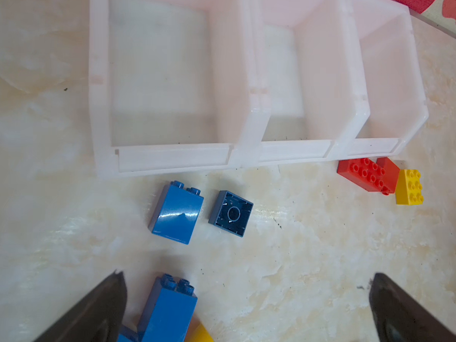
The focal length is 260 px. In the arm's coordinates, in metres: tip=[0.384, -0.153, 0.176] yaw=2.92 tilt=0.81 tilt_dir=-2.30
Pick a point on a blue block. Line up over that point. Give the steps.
Blue block: at (174, 216)
Spot straight below the gripper: (176, 239)
Error right in the picture ≈ -0.002 m
Error up in the picture ≈ 0.017 m
Picture right, in the arm's axes = (cos(yaw), sin(yaw)) = (cos(2.92), sin(2.92)) = (-0.976, 0.220)
Picture up, in the arm's axes = (-sin(yaw), cos(yaw)) = (-0.220, -0.976)
Move = error right × picture right + error up × picture up = -0.002 × (-0.976, 0.220) + 0.017 × (-0.220, -0.976) = (-0.002, -0.017) m
New position = tip + move = (0.384, -0.153) + (-0.002, -0.017) = (0.382, -0.170) m
Length of the move = √((-0.002)² + (-0.017)²) = 0.017 m
Lined up before the move (within 0.02 m)? 0.017 < 0.02, so yes
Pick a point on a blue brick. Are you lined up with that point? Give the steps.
Blue brick: at (233, 208)
Spot straight below the gripper: (176, 239)
Error right in the picture ≈ 0.056 m
Error up in the picture ≈ 0.022 m
Picture right, in the arm's axes = (cos(yaw), sin(yaw)) = (cos(2.92), sin(2.92)) = (-0.976, 0.220)
Picture up, in the arm's axes = (-sin(yaw), cos(yaw)) = (-0.220, -0.976)
Move = error right × picture right + error up × picture up = 0.056 × (-0.976, 0.220) + 0.022 × (-0.220, -0.976) = (-0.059, -0.009) m
New position = tip + move = (0.384, -0.153) + (-0.059, -0.009) = (0.325, -0.162) m
Length of the move = √((-0.059)² + (-0.009)²) = 0.060 m
Lined up (within 0.02 m)? 0.060 ≥ 0.02, so no
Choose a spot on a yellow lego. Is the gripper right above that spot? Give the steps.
Yellow lego: at (409, 187)
Spot straight below the gripper: (176, 239)
Error right in the picture ≈ 0.324 m
Error up in the picture ≈ 0.043 m
Picture right, in the arm's axes = (cos(yaw), sin(yaw)) = (cos(2.92), sin(2.92)) = (-0.976, 0.220)
Picture up, in the arm's axes = (-sin(yaw), cos(yaw)) = (-0.220, -0.976)
Move = error right × picture right + error up × picture up = 0.324 × (-0.976, 0.220) + 0.043 × (-0.220, -0.976) = (-0.326, 0.029) m
New position = tip + move = (0.384, -0.153) + (-0.326, 0.029) = (0.058, -0.124) m
Length of the move = √((-0.326)² + 0.029²) = 0.327 m
Lined up (within 0.02 m)? 0.327 ≥ 0.02, so no
